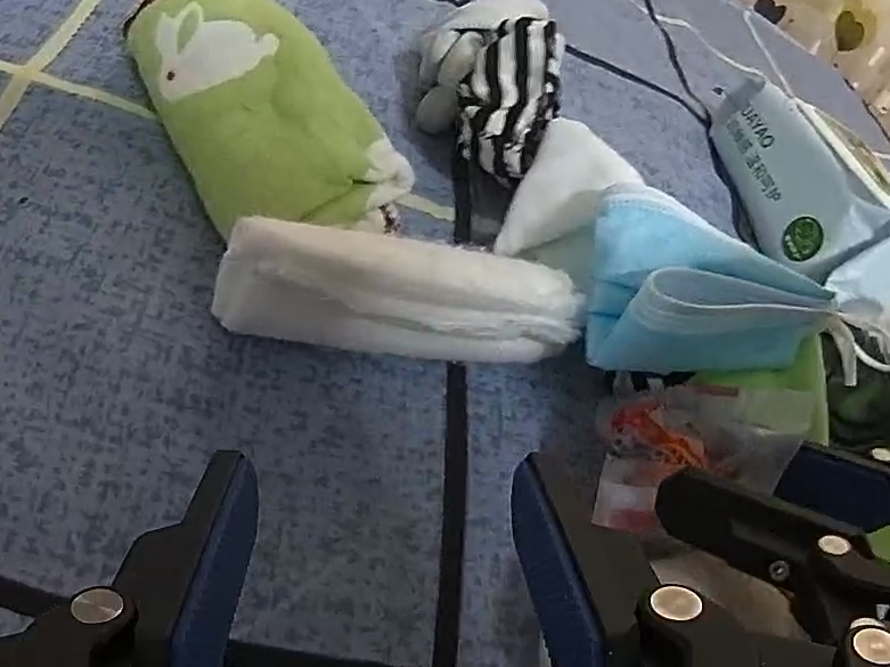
### The green cloth seen at (266, 125) is where the blue face mask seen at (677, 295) has to end up. Which way does it move, left or right?
left

### Versus the blue face mask, is the white towel seen at (291, 281) further right or further left in the image?
left

### At a 7 cm opening, is the white towel seen at (291, 281) narrow enough for the gripper fingers?
yes

### For reaching the white towel seen at (291, 281), does the green cloth seen at (266, 125) go up or down in the picture?
down

### In the image, to move the blue face mask to the green cloth seen at (266, 125), is the direction down or up?
up

